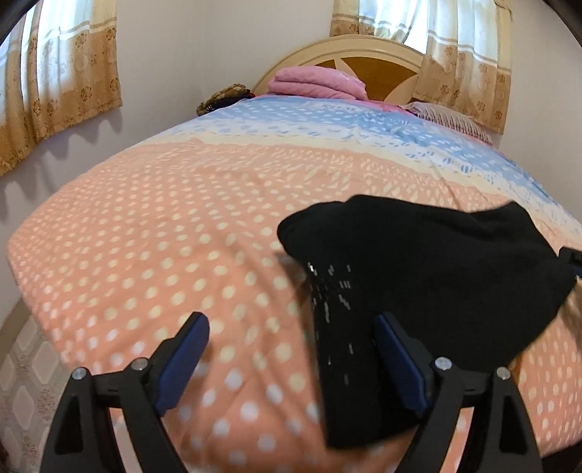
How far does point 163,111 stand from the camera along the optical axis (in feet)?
4.780

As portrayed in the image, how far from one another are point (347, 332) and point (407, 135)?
698mm

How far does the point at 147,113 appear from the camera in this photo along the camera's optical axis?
1.307 metres

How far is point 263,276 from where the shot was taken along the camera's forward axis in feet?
0.561

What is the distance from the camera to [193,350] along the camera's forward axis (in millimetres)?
93

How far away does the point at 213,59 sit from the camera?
1.633 meters

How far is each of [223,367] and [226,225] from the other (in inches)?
5.27

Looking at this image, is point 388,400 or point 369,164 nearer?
point 388,400

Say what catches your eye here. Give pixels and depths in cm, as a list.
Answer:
- folded pink blanket [316,79]: 122.4 cm
- peach dotted bedcover [141,234]: 20.8 cm
- black pants [421,265]: 13.1 cm
- headboard [358,59]: 137.6 cm
- pillow [448,116]: 118.5 cm

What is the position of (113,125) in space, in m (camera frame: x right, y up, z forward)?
(-1.115, 0.726, 1.063)

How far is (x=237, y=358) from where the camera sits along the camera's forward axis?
0.125 m

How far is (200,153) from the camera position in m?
0.392

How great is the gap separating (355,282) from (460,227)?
108 mm

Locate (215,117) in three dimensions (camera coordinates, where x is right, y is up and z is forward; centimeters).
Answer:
(-24.5, 39.5, 68.4)

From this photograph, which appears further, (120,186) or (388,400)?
(120,186)

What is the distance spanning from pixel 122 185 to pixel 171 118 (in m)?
1.697

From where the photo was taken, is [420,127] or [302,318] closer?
[302,318]

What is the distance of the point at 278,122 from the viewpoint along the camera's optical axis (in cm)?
59.0
